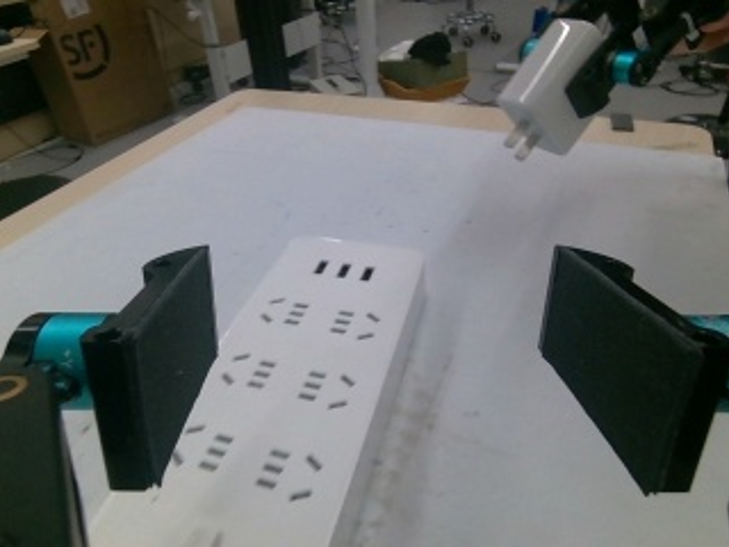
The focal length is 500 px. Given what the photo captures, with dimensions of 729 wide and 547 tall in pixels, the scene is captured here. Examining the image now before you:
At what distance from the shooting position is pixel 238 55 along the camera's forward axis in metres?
2.185

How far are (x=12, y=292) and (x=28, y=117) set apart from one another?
8.149 feet

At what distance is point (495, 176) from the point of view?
17.00 inches

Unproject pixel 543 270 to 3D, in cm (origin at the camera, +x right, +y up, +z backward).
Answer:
(11.5, 0.2, -32.7)

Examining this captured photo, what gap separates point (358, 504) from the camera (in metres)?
0.200

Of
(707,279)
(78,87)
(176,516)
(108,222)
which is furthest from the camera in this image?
(78,87)

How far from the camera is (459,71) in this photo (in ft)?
7.397

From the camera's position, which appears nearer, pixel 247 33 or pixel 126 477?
pixel 126 477

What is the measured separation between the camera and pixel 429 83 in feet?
7.328

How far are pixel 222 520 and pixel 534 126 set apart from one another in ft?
0.746

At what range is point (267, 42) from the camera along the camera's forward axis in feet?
4.564

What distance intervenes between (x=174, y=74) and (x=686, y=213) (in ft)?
9.696

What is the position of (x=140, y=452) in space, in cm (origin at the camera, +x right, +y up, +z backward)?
(-3.4, -2.7, -7.3)

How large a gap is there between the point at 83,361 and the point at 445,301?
251 millimetres

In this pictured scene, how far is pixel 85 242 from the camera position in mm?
382

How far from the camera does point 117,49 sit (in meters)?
2.333

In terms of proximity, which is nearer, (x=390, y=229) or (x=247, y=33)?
(x=390, y=229)

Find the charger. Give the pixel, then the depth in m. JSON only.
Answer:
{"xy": [550, 85], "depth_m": 0.246}
